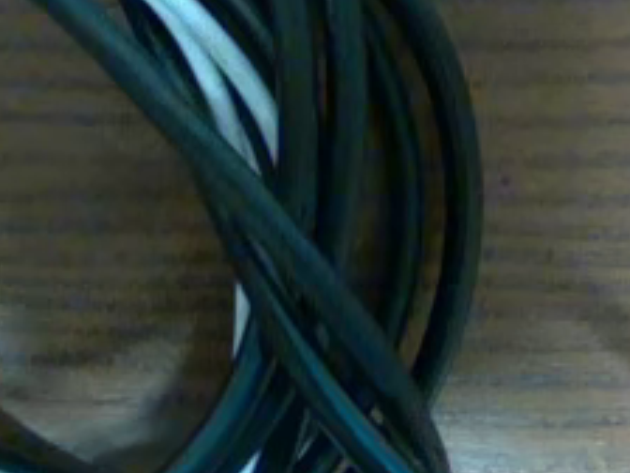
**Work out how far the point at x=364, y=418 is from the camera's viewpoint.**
about 10.7 cm

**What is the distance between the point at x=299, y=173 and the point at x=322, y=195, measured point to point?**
about 0.4 cm

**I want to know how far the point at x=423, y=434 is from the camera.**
about 10.9 cm

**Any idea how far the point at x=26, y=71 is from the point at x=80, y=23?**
about 1.2 cm

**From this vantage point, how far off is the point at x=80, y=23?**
about 11.1 cm

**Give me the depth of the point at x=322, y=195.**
about 11.3 cm

